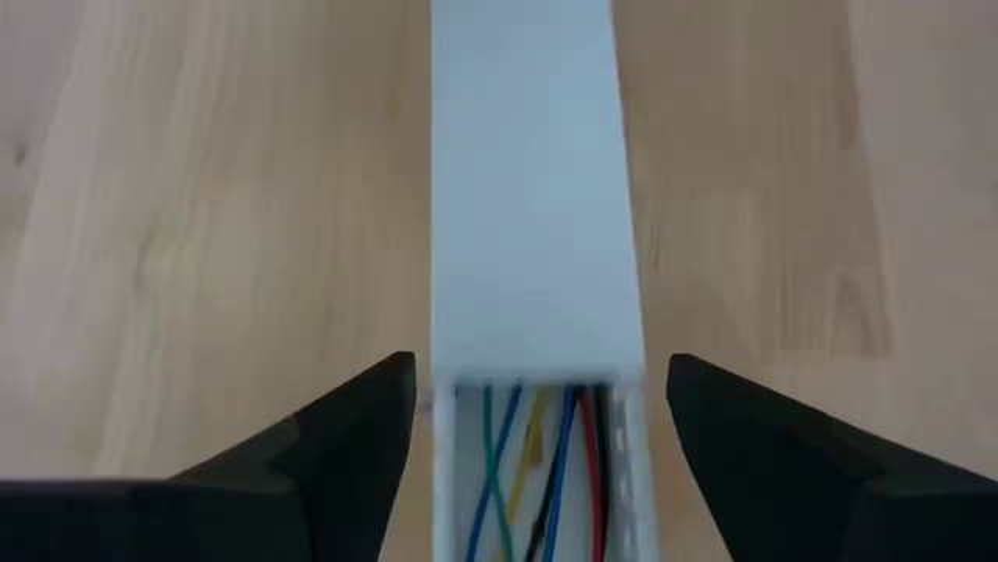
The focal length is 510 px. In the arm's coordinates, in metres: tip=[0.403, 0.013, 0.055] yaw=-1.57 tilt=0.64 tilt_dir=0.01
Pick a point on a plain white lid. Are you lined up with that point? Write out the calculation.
Plain white lid: pixel (535, 186)
Going straight down, the gripper lands at: (548, 376)
Offset right in the picture: about -0.002 m
Offset up in the picture: about 0.045 m
Picture right, in the arm's axes = (cos(yaw), sin(yaw)) = (cos(-1.57), sin(-1.57)) = (0.001, -1.000)
Picture up, in the arm's axes = (-sin(yaw), cos(yaw)) = (1.000, 0.001)
Move = offset right * picture right + offset up * picture up = -0.002 * (0.001, -1.000) + 0.045 * (1.000, 0.001) = (0.045, 0.002) m
New position = tip + move = (0.403, 0.013) + (0.045, 0.002) = (0.448, 0.015) m
Distance to move = sqrt(0.045^2 + 0.002^2) = 0.045 m
Lined up (within 0.02 m)? 0.045 >= 0.02, so no
